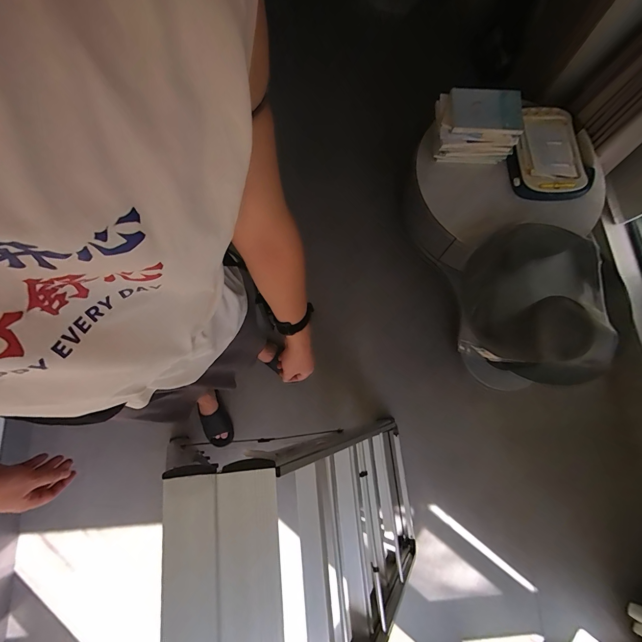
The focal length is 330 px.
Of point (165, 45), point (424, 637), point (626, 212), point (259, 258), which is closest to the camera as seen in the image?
point (165, 45)

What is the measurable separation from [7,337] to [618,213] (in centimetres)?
207.2

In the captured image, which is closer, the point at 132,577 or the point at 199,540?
the point at 199,540

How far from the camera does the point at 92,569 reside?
1239mm

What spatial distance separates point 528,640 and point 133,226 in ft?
6.076

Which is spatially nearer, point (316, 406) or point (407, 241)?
point (316, 406)

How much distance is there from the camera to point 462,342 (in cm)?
114.9

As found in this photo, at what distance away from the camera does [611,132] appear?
1352 mm

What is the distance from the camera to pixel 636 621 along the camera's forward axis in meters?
1.206

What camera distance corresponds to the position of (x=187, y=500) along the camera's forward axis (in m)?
0.468

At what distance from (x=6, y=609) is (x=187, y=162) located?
1840mm

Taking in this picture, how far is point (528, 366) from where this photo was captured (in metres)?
1.074

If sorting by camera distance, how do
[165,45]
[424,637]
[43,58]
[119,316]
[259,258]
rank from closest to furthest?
[43,58] < [165,45] < [119,316] < [259,258] < [424,637]

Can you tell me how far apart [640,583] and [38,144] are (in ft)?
6.742

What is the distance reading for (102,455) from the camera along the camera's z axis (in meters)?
1.330

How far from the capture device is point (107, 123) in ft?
0.610

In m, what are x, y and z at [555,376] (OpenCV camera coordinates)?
(0.775, 0.183, 1.083)

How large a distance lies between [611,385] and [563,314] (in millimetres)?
659

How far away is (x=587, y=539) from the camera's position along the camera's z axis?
4.474ft

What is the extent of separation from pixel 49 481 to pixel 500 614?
1591 mm

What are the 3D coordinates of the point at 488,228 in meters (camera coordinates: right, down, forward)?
(0.718, -0.397, 1.400)

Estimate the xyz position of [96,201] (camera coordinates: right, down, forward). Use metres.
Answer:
(-0.145, -0.077, 0.211)
